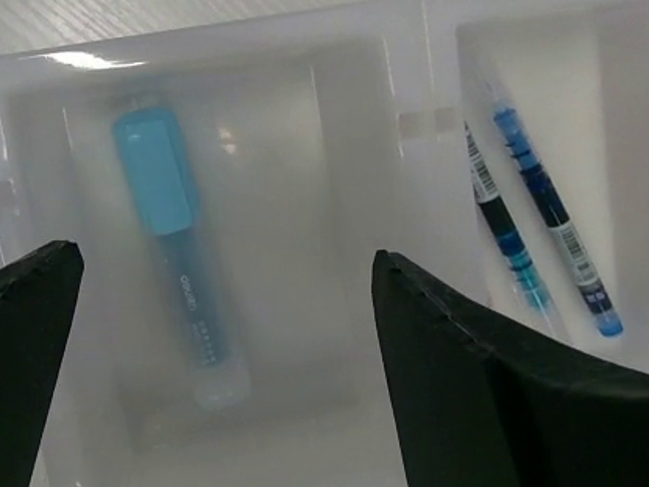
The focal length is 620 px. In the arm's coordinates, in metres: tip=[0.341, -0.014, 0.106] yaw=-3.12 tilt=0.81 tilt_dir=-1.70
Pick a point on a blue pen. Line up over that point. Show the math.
Blue pen: pixel (147, 133)
Going straight down, the gripper lands at: (197, 219)
Error right in the picture: about -0.018 m
Error up in the picture: about 0.031 m
Picture right, in the arm's axes = (cos(yaw), sin(yaw)) = (cos(-3.12), sin(-3.12)) = (-1.000, -0.022)
Picture up, in the arm's axes = (-sin(yaw), cos(yaw)) = (0.022, -1.000)
Move = error right * picture right + error up * picture up = -0.018 * (-1.000, -0.022) + 0.031 * (0.022, -1.000) = (0.019, -0.031) m
New position = tip + move = (0.341, -0.014) + (0.019, -0.031) = (0.360, -0.045) m
Distance to move = sqrt(0.019^2 + (-0.031)^2) = 0.036 m
Lined up already (within 0.02 m)? 0.036 >= 0.02, so no
